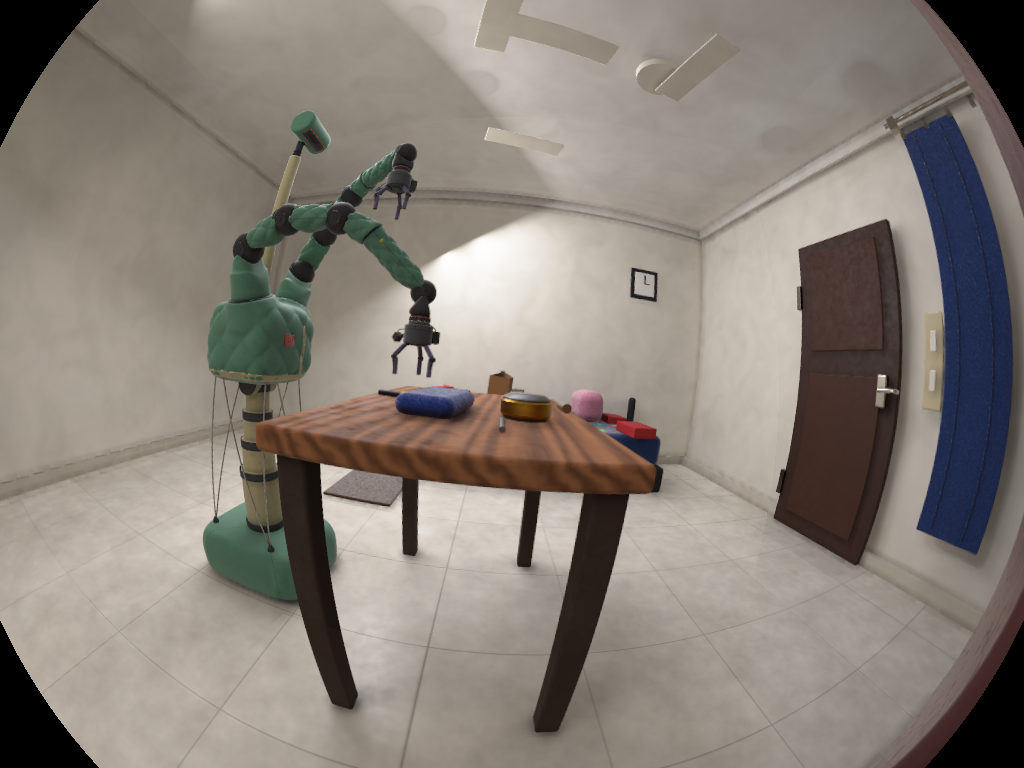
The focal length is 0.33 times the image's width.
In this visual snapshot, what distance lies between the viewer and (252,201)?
2.449m

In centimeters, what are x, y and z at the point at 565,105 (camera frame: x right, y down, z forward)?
(36.7, -191.2, 176.5)

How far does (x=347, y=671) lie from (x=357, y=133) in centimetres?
331.0

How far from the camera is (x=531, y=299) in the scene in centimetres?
337.5

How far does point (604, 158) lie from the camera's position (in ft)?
7.742

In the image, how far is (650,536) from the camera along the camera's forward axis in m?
1.773

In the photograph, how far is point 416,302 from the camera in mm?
908

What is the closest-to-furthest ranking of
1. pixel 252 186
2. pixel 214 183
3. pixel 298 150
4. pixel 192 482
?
pixel 298 150
pixel 192 482
pixel 214 183
pixel 252 186

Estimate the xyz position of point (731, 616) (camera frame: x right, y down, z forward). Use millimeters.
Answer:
(906, 960, 963)

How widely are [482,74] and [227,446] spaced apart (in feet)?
11.541

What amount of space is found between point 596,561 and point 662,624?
35.52 inches

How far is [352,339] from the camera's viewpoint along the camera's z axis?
130.90 inches

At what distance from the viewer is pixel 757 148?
1.632m

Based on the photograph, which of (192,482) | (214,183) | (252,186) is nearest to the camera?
(192,482)

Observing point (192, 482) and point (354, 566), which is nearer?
point (354, 566)

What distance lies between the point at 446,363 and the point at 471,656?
9.232ft

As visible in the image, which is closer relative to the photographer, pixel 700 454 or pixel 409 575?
pixel 409 575

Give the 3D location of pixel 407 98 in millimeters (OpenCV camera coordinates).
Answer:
(-738, -2017, 1724)

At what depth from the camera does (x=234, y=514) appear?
1028mm

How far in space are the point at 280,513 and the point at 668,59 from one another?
9.709 ft

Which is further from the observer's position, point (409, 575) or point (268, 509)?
point (409, 575)

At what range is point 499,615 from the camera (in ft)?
3.489

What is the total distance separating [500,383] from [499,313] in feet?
2.805
